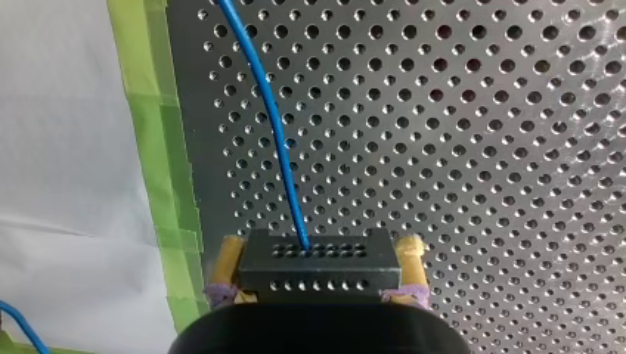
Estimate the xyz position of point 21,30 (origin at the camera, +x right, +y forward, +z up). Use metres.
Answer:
(-0.208, 0.315, 0.113)

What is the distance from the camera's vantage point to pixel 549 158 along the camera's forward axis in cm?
30.3

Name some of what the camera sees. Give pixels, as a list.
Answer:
- black connector (318, 258)
- blue cable (275, 126)

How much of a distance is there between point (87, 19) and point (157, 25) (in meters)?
0.05

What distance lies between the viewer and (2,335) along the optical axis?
1.818 feet

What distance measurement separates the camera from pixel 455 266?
371 mm

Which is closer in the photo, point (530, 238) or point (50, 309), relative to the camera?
point (530, 238)

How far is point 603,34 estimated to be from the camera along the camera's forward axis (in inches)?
10.01

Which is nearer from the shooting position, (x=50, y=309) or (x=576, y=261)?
(x=576, y=261)

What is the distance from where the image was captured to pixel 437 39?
0.27m

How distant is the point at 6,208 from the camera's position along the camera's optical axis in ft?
1.43

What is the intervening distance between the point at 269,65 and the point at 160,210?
17.0cm

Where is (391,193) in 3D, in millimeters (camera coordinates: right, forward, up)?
(59, 339, -4)

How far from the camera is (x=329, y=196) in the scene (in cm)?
34.9

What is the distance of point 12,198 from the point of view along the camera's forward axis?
0.42 meters

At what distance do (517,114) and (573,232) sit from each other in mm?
111

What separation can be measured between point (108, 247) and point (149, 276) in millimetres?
48

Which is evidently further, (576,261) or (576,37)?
(576,261)
